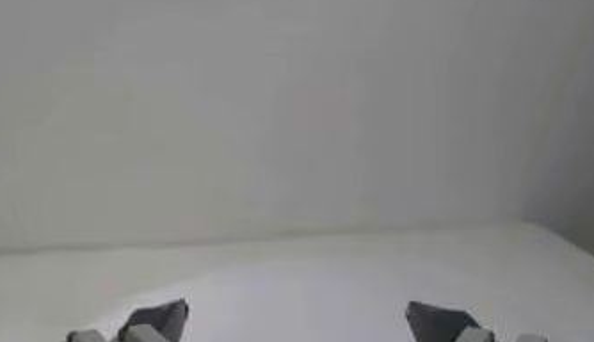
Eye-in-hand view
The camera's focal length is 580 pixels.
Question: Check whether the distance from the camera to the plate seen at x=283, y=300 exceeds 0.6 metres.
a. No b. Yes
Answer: a

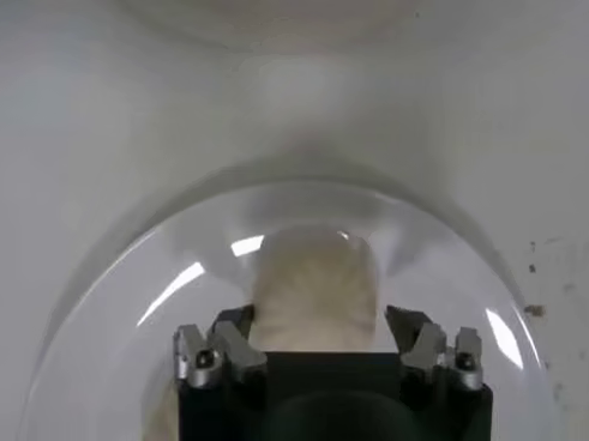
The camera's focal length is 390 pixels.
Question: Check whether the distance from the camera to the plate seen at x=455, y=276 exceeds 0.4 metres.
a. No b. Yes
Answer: a

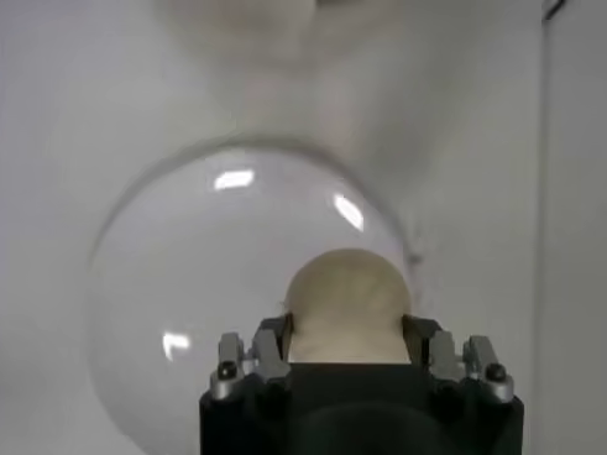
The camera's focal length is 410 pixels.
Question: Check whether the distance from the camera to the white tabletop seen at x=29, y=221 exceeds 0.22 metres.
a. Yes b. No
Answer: a

